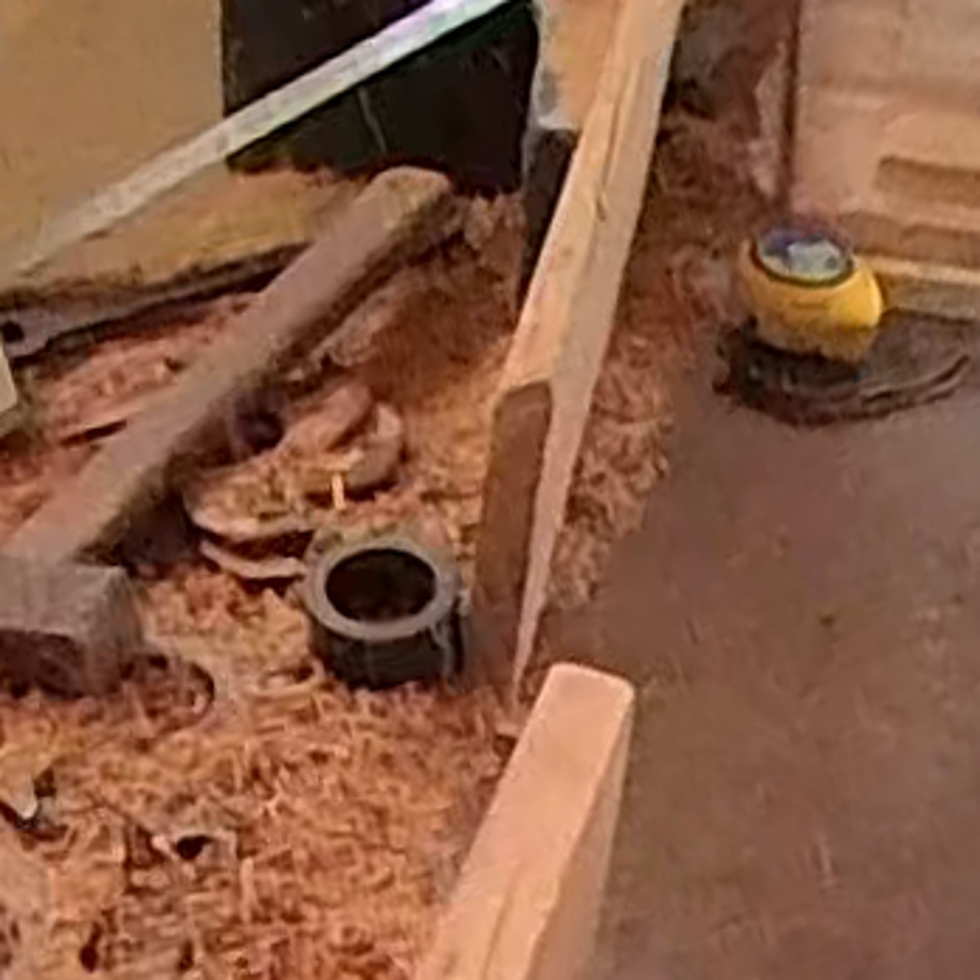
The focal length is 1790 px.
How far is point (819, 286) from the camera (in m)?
0.700
